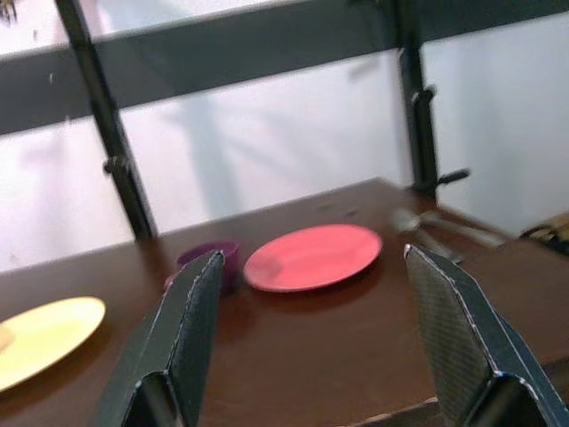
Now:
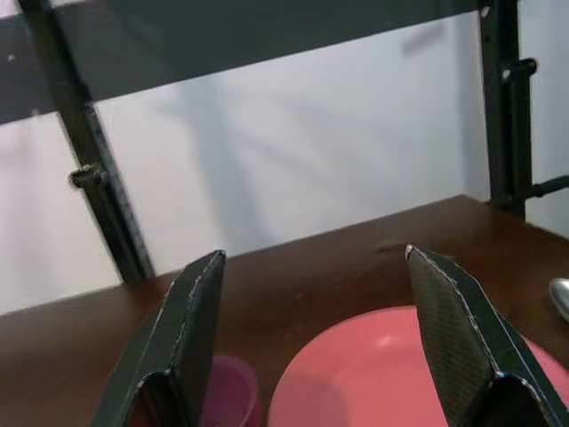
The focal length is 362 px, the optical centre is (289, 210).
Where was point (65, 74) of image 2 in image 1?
[102, 90]
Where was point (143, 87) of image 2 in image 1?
[152, 100]
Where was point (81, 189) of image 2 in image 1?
[110, 174]
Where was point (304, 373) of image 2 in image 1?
[265, 257]
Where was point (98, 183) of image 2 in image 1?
[123, 170]
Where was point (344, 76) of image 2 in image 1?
[305, 93]
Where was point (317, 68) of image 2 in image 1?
[285, 87]
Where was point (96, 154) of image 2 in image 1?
[122, 150]
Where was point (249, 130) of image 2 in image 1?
[233, 133]
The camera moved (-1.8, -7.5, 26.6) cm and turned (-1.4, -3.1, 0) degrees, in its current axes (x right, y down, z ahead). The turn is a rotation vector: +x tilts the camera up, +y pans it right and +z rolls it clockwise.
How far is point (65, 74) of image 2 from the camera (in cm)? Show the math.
Same point in image 1: (102, 90)
Lens distortion: small
Corrected for the turn = (102, 90) rotated by (1.4, 3.1, 0) degrees = (125, 83)
Parallax in x = 125 - 65 = 60 px
Pixels from centre = 125 - 289 = -164 px
Depth = (focal length * move right - pixels from centre * move ahead) / parallax = (362 * (-1.8) - (-164) * 26.6) / 60 = (-651.6 - (-4362.4)) / 60 = 3710.8 / 60 = 61.8 cm
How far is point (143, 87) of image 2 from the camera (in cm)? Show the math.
Same point in image 1: (152, 100)
Lens distortion: small
Corrected for the turn = (152, 100) rotated by (1.4, 3.1, 0) degrees = (173, 92)
Parallax in x = 173 - 143 = 30 px
Pixels from centre = 173 - 289 = -116 px
Depth = (focal length * move right - pixels from centre * move ahead) / parallax = (362 * (-1.8) - (-116) * 26.6) / 30 = (-651.6 - (-3085.6)) / 30 = 2434 / 30 = 81.1 cm
